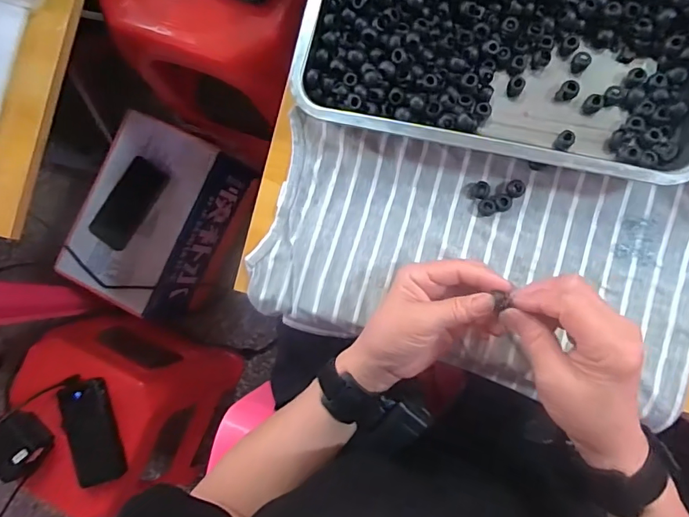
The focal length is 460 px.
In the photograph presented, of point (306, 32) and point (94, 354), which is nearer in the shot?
point (306, 32)

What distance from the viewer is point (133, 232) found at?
848 mm

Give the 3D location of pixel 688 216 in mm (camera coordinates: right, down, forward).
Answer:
(290, -36, 385)

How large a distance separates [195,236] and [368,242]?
1.736ft

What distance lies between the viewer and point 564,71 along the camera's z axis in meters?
0.415

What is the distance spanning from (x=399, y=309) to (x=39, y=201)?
993mm

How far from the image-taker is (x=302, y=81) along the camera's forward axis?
0.406 metres

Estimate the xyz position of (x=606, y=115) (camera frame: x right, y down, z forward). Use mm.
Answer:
(232, -127, 406)

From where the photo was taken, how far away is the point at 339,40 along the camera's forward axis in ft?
1.359

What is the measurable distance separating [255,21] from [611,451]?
56.3 cm

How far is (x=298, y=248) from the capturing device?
43.8 cm

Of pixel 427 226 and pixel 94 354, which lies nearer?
pixel 427 226

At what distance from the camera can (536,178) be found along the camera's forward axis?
40.7 cm

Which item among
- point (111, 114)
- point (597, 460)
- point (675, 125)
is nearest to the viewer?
point (597, 460)

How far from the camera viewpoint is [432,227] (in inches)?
16.50

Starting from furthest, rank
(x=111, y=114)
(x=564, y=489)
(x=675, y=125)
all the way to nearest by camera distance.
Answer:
(x=111, y=114) > (x=564, y=489) > (x=675, y=125)

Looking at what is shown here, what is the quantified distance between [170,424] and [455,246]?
0.801m

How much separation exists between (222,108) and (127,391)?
555 mm

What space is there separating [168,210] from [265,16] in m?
0.402

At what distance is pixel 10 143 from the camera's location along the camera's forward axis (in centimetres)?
54.4

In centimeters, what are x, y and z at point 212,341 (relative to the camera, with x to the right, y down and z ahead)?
(-28.7, 18.0, 102.4)

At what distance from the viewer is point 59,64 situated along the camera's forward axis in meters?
0.551

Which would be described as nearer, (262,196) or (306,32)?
(306,32)
